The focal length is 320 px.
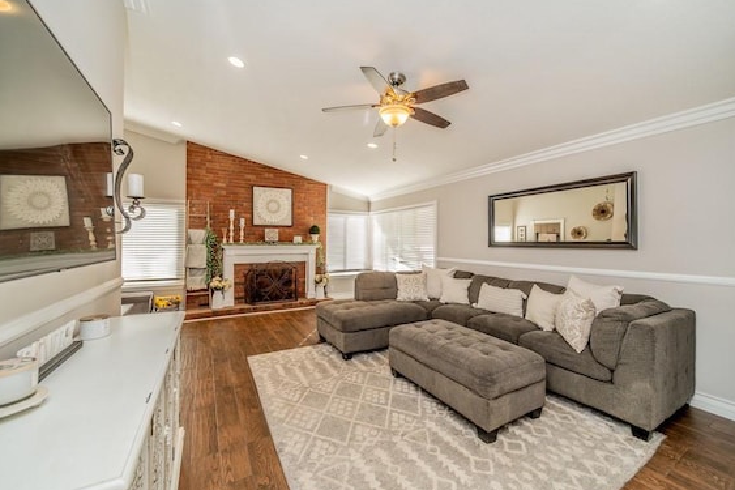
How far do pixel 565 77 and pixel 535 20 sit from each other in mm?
680

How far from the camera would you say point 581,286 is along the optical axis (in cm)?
292

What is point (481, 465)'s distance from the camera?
6.27 ft

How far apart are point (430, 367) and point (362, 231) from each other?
5.15 m

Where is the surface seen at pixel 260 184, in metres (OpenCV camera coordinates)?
(-2.09, -1.19, 6.35)

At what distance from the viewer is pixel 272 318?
546 centimetres

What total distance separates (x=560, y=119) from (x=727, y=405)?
8.46 feet

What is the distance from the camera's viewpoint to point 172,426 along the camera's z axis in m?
1.73

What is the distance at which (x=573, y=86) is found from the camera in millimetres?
2484

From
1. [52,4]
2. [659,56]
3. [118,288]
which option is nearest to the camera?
[52,4]

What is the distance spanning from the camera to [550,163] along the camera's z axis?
3.58 metres

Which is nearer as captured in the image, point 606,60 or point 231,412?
point 606,60

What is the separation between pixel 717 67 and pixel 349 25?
8.14 feet

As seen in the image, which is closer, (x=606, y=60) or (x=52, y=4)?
(x=52, y=4)

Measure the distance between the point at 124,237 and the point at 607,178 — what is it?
6959mm

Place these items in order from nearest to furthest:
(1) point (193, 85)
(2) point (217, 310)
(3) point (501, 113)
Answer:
(3) point (501, 113)
(1) point (193, 85)
(2) point (217, 310)

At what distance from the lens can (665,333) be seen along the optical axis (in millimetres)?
2159

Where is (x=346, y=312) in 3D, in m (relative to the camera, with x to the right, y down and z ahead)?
(-0.23, 0.75, 3.64)

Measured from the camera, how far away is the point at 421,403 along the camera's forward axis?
8.58ft

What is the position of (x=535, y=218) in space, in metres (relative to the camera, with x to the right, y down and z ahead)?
(1.96, -0.31, 3.71)

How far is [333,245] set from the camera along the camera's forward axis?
7224mm

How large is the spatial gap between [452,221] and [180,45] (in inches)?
156

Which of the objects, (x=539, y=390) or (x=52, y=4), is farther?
(x=539, y=390)
